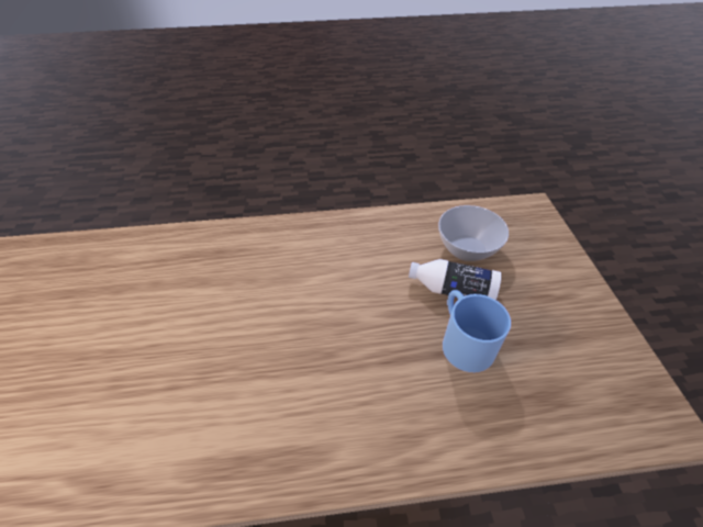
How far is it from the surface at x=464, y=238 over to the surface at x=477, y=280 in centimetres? 17 centimetres.
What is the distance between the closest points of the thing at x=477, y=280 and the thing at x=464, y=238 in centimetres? 2 centimetres.
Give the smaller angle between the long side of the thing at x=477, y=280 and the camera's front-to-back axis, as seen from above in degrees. 72°.
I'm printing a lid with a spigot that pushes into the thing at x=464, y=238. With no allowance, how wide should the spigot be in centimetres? 13 centimetres.
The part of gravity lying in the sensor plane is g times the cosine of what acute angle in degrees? 48°.
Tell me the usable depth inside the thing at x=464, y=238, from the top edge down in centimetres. 6 centimetres.
